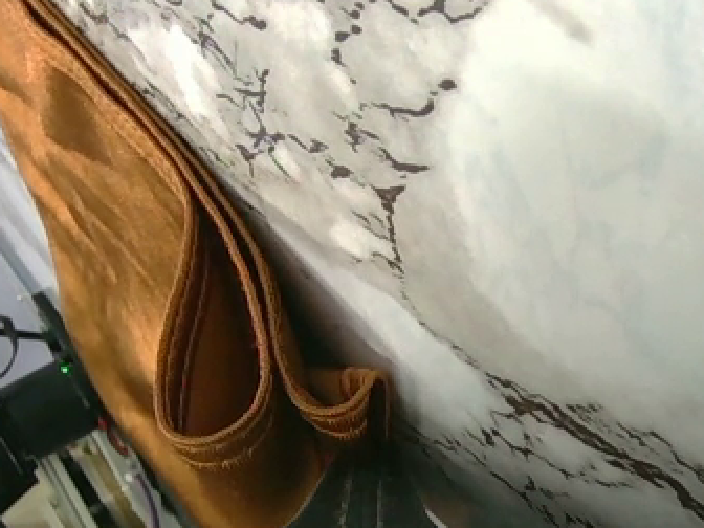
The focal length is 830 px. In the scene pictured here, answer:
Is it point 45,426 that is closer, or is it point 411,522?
point 411,522

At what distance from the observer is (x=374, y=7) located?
88mm

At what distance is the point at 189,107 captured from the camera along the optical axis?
151 millimetres

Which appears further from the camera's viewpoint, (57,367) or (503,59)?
(57,367)

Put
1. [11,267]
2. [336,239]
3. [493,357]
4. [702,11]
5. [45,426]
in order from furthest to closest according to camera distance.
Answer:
[11,267] > [45,426] > [336,239] > [493,357] > [702,11]

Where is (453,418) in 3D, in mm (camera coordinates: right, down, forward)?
(15, 22, 117)

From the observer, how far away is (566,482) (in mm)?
97

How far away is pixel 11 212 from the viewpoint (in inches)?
21.38

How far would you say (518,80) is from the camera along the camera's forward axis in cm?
7.3

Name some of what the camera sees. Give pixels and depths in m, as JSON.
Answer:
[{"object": "napkin", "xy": [128, 208], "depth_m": 0.205}]

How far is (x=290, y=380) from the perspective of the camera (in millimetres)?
143

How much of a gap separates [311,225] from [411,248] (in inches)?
1.11

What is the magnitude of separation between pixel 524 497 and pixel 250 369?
0.08 m

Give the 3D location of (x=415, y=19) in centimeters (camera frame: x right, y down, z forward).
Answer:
(0.6, -2.3, 8.2)

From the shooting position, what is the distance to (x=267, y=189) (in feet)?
0.45

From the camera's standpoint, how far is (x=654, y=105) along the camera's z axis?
61mm

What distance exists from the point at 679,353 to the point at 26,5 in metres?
0.18

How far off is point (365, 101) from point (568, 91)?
33 millimetres
